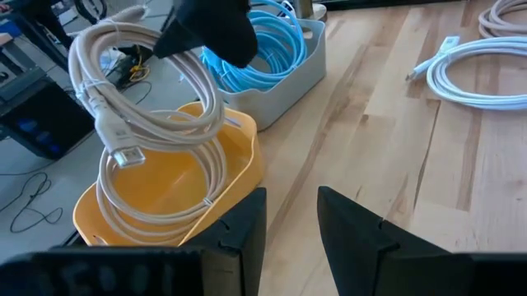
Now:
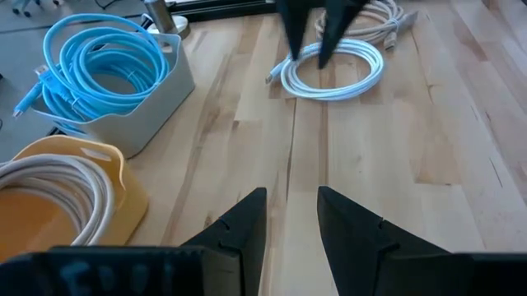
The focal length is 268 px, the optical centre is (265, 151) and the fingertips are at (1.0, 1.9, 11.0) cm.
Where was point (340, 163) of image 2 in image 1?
[491, 183]
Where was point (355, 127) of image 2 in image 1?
[519, 146]
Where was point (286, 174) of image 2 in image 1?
[416, 181]
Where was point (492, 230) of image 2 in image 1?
out of view
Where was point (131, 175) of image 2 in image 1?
[258, 147]
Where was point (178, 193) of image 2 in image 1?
[297, 174]
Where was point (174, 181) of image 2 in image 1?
[294, 161]
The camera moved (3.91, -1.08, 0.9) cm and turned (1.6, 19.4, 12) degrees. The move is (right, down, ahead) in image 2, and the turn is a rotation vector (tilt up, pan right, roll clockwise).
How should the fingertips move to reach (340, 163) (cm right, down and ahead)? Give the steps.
Same point in image 1: (491, 183)
Lens distortion: small, but there's too little parallax to triangulate reliably
Depth ≈ 30.9 cm
Right of the camera = (x - centre x) · depth / focal length = (340 - 265) · 30.9 / 268 = 8.6 cm
Down from the camera = (y - centre y) · depth / focal length = (163 - 151) · 30.9 / 268 = 1.4 cm
From the fingertips = (right, down, depth) - fingertips = (8.6, 1.4, 30.9) - (1.0, 1.9, 11.0) = (7.6, -0.5, 19.9) cm
Would closing now pinch that exact spot? no
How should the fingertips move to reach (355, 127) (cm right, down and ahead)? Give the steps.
Same point in image 1: (519, 146)
Lens distortion: small, but there's too little parallax to triangulate reliably
Depth ≈ 33.7 cm
Right of the camera = (x - centre x) · depth / focal length = (355 - 265) · 33.7 / 268 = 11.3 cm
Down from the camera = (y - centre y) · depth / focal length = (127 - 151) · 33.7 / 268 = -3.0 cm
From the fingertips = (right, down, depth) - fingertips = (11.3, -3.0, 33.7) - (1.0, 1.9, 11.0) = (10.3, -4.9, 22.7) cm
Would closing now pinch that exact spot? no
